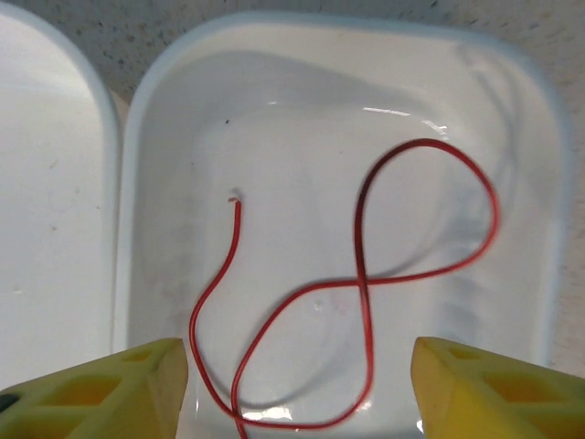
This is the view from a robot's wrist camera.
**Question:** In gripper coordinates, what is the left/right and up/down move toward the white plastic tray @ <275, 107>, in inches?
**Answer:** Left by 0.4 in and up by 1.7 in

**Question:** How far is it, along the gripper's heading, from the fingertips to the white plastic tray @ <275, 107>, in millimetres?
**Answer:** Roughly 123 mm

